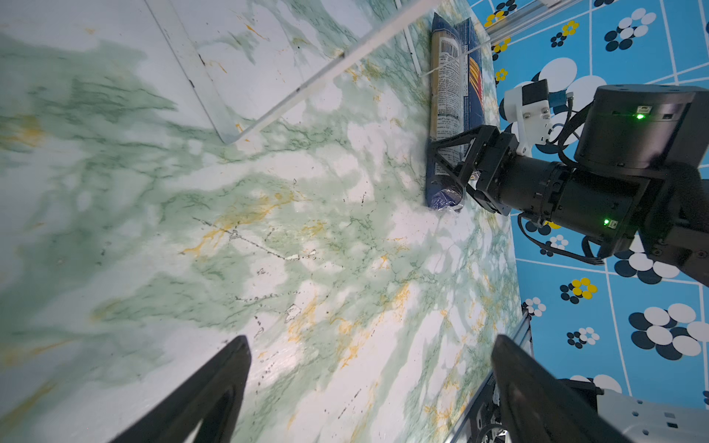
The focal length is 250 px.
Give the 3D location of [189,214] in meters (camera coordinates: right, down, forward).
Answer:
(-0.100, 0.005, 0.137)

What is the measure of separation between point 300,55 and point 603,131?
10.32 inches

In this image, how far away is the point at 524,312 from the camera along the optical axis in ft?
2.149

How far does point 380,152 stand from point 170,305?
210 mm

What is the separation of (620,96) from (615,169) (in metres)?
0.055

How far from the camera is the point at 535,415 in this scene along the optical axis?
77 millimetres

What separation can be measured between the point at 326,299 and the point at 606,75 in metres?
0.768

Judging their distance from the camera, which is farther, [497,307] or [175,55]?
[497,307]

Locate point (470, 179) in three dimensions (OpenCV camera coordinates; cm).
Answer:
(11.8, -2.8, 29.1)

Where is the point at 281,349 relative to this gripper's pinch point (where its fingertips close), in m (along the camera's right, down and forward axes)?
(-0.059, 0.041, 0.074)

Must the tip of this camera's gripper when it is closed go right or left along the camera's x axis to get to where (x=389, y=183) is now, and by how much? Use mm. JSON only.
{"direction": "right", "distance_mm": 23}

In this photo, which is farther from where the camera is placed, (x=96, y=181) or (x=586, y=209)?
(x=586, y=209)

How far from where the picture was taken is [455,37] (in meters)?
0.385

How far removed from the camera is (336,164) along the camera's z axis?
0.222m

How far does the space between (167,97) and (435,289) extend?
31.7 centimetres

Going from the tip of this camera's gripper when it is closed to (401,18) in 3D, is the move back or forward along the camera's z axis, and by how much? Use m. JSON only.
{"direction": "back", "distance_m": 0.021}

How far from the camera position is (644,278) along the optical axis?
530 mm

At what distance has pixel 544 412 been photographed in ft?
0.227

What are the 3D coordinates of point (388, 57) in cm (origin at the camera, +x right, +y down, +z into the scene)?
(2.2, -16.6, 30.0)

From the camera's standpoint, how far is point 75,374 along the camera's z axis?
103 millimetres

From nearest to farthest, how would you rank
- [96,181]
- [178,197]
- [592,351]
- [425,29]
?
[96,181] → [178,197] → [425,29] → [592,351]

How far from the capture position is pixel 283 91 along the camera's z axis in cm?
18.9

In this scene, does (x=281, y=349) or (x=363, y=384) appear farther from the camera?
(x=363, y=384)

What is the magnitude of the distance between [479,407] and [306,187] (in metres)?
0.399

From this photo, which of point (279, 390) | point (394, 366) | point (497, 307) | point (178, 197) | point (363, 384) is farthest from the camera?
point (497, 307)

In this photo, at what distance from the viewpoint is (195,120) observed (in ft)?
0.471

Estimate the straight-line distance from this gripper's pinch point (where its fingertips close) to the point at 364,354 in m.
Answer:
0.148
